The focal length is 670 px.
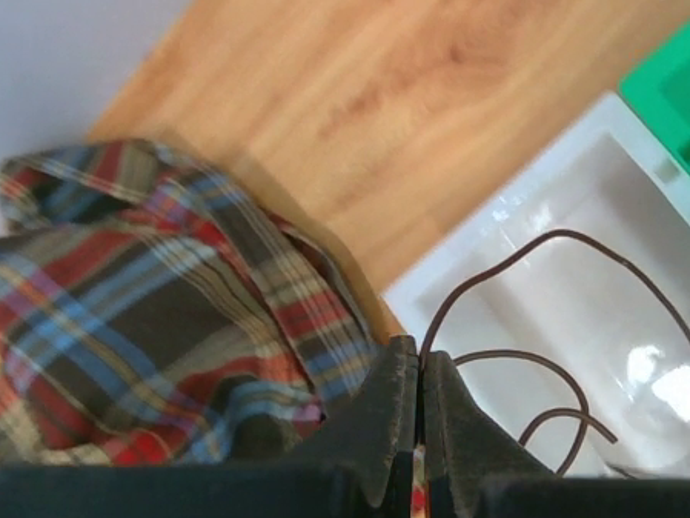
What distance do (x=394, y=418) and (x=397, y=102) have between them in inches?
11.05

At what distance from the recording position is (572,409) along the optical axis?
30.5cm

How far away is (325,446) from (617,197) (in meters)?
0.249

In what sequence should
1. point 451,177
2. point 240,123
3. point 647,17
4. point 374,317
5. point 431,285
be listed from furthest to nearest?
1. point 240,123
2. point 374,317
3. point 451,177
4. point 647,17
5. point 431,285

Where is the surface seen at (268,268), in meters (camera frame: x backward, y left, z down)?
(-0.346, 0.038, 0.005)

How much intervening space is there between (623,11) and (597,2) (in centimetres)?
1.3

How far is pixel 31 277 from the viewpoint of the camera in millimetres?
334

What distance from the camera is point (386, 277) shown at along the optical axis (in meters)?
0.363

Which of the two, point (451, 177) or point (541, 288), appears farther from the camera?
point (451, 177)

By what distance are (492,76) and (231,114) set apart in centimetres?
16.6

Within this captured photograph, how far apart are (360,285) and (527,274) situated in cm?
9.6

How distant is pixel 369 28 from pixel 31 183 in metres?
0.230

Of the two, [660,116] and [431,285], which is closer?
[660,116]

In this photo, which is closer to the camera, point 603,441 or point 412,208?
point 603,441

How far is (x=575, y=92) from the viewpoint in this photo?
0.307 metres

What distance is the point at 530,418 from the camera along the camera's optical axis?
303 mm

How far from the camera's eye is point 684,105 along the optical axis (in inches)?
10.02

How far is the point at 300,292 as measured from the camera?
34.6 cm

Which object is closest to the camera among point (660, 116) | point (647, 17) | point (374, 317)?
point (660, 116)

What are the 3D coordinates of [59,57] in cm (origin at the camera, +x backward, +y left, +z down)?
(-41.5, 16.7, -11.9)

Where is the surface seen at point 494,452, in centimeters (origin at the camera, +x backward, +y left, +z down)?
(-8.4, -1.9, 2.5)

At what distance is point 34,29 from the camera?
0.391 m

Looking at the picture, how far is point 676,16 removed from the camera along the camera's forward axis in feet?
0.927
